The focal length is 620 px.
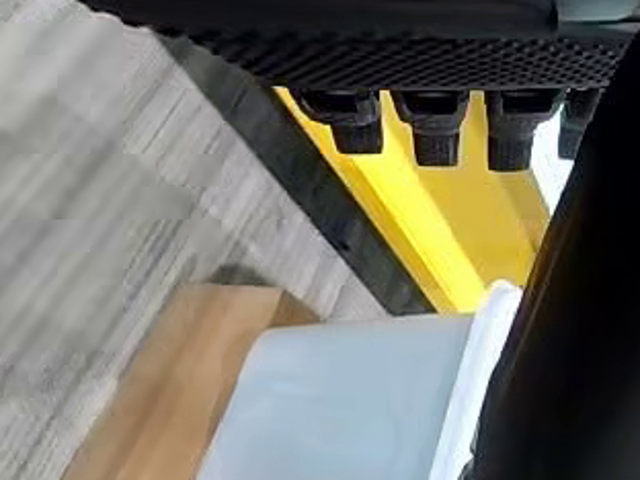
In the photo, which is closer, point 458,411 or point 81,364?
point 458,411

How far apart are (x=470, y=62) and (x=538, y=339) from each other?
1.69 inches

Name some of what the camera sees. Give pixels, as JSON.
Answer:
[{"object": "box wall", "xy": [306, 476]}]

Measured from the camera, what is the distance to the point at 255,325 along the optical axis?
71.8cm

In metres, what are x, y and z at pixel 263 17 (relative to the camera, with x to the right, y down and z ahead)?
(-0.006, -0.024, 0.071)

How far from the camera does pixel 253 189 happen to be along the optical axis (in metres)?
0.98

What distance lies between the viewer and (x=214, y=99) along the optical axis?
0.93 m

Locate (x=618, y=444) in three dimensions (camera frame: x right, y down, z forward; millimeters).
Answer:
(33, 23, 65)

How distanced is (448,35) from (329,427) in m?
0.54

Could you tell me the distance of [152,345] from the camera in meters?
0.78

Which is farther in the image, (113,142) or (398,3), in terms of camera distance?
(113,142)

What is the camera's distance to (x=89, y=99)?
789 millimetres

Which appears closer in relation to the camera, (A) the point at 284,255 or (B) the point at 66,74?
(B) the point at 66,74

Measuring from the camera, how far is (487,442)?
8.4 cm

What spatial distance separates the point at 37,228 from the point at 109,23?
252 millimetres

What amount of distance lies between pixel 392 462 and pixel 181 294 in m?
0.39

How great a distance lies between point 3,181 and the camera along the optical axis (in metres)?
0.73

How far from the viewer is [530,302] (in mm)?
75
